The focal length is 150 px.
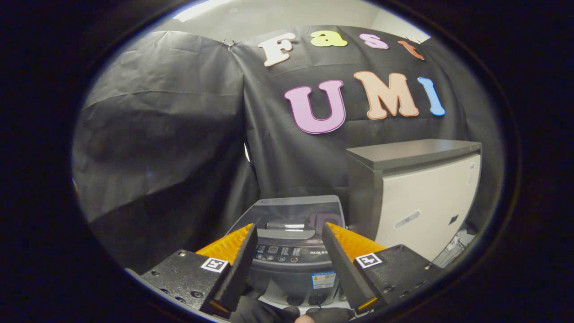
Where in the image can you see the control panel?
(287, 256)

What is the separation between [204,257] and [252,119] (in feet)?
2.162

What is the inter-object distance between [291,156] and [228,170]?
274 millimetres

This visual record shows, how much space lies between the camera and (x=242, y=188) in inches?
23.93

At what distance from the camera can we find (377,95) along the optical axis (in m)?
0.437

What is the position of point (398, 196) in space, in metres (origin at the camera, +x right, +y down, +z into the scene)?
(0.169, 0.052, 0.180)

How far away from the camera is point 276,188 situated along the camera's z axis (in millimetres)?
690

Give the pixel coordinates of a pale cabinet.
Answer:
[417,197]

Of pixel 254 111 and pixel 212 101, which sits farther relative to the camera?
pixel 254 111

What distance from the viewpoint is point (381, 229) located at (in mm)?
197

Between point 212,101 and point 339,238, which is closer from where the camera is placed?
point 339,238

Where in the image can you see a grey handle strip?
(291, 233)

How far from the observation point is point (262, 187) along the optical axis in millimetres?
695

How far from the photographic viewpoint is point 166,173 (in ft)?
0.958

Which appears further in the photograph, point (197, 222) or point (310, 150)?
point (310, 150)

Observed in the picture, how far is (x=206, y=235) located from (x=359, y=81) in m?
0.890

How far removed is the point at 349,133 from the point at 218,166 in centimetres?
53.2

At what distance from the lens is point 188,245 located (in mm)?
313

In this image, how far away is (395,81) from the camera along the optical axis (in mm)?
388

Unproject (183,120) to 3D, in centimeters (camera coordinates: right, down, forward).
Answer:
(-32.4, -16.5, 33.6)
